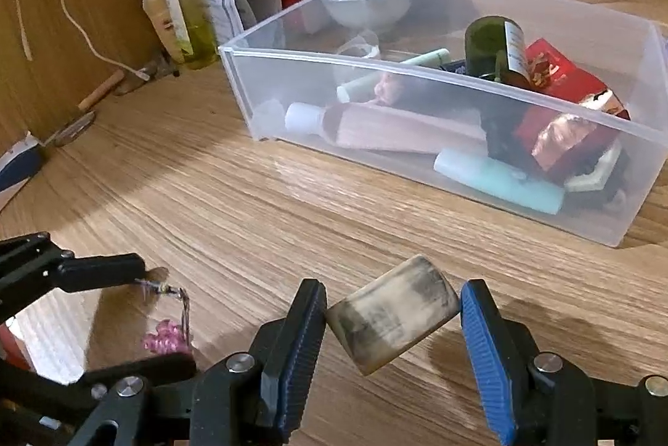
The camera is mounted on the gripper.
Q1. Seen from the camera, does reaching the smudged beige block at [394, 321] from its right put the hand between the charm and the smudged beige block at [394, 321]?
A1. no

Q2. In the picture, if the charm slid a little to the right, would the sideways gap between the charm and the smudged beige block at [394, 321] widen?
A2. no

